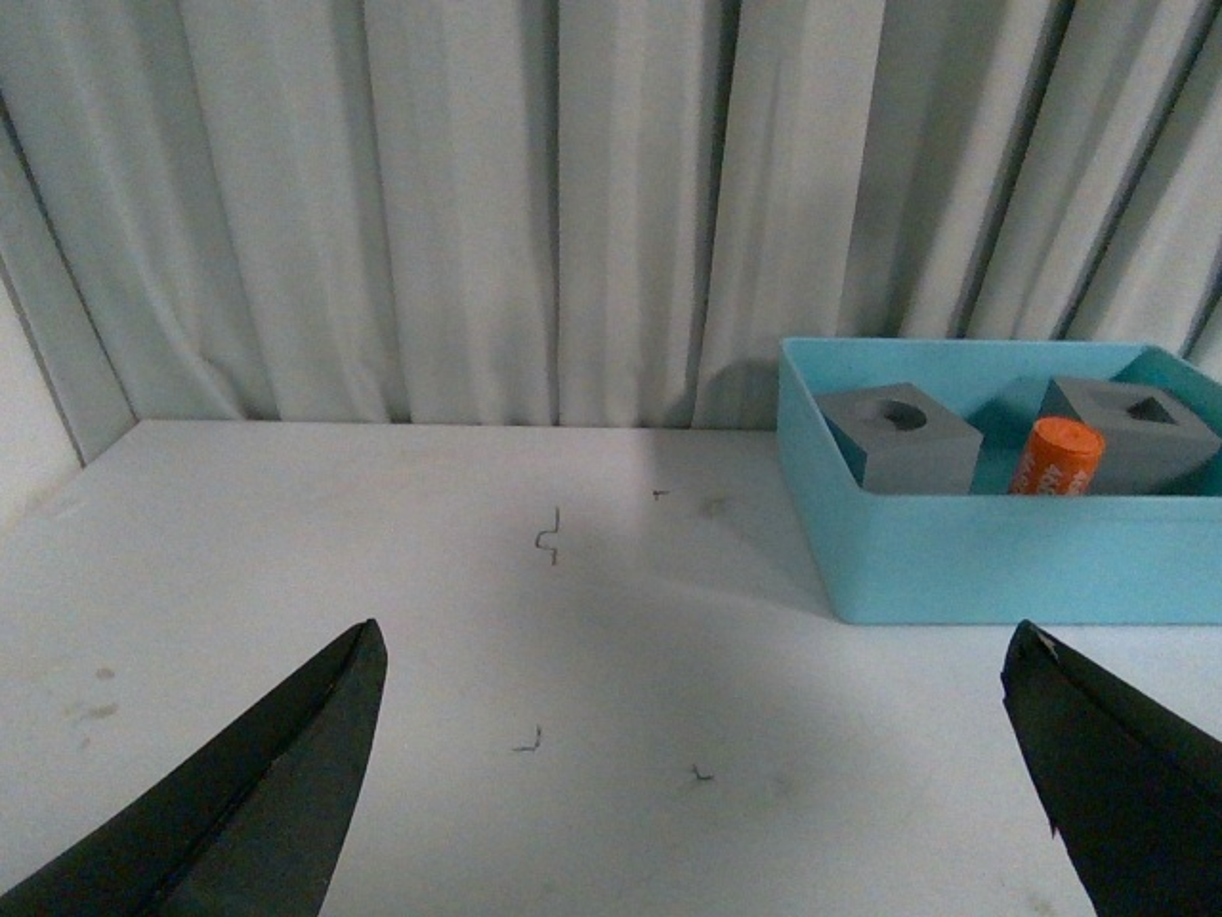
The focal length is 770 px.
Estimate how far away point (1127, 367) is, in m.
0.629
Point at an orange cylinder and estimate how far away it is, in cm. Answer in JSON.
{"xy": [1062, 453], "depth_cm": 48.9}
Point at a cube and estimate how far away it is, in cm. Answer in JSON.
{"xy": [902, 444], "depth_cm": 49.8}
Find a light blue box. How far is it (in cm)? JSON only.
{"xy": [927, 574], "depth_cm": 45.5}
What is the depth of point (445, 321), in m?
0.626
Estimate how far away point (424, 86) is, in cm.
52.3
